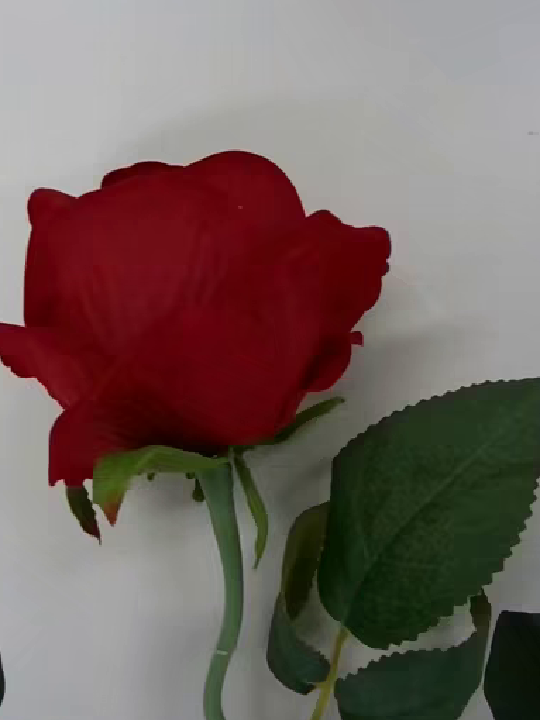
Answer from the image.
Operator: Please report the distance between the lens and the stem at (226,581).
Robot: 14.7 centimeters.
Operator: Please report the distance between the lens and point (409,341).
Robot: 15.8 centimeters.
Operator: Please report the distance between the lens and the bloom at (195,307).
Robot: 9.7 centimeters.
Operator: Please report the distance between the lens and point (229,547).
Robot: 14.1 centimeters.
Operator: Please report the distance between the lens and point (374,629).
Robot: 12.2 centimeters.
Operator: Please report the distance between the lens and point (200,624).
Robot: 15.8 centimeters.
